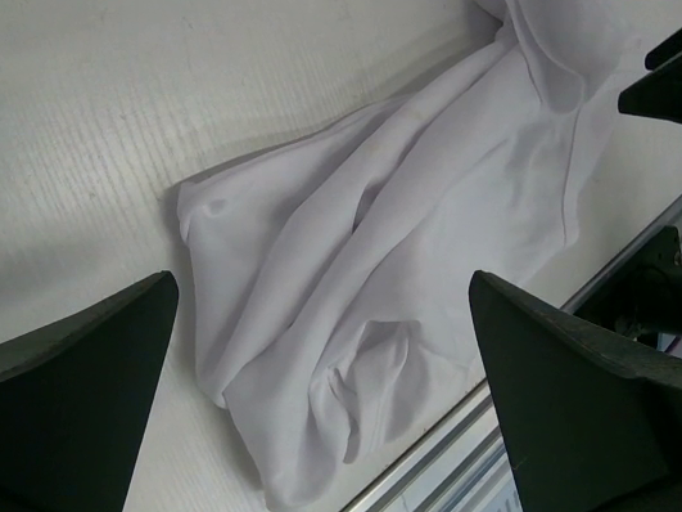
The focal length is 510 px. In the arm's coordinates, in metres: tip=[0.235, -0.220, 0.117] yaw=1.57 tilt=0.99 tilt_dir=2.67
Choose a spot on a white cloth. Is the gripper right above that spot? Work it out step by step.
White cloth: pixel (339, 246)
Spot straight below the gripper: (202, 255)
Gap right in the image ≈ 0.065 m
Gap up in the image ≈ 0.002 m
Image right, in the arm's axes = (cos(yaw), sin(yaw)) = (cos(1.57), sin(1.57)) = (0.001, 1.000)
Image up, in the arm's axes = (-sin(yaw), cos(yaw)) = (-1.000, 0.001)
Move = gap right × image right + gap up × image up = 0.065 × (0.001, 1.000) + 0.002 × (-1.000, 0.001) = (-0.002, 0.065) m
New position = tip + move = (0.235, -0.220) + (-0.002, 0.065) = (0.233, -0.155) m
Length of the move = √((-0.002)² + 0.065²) = 0.065 m
Lined up (within 0.02 m)? 0.065 ≥ 0.02, so no
